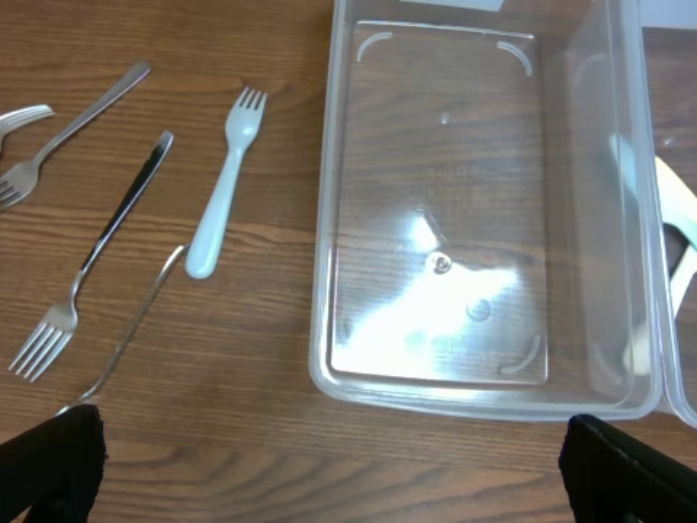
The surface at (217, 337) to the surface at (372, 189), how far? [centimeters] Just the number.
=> 16
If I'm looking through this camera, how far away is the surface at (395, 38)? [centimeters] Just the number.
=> 40
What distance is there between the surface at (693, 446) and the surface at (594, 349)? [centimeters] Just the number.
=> 9
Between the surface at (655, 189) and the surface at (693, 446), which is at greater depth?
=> surface at (693, 446)
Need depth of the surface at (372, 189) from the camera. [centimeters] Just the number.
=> 37
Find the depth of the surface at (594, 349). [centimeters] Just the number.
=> 35
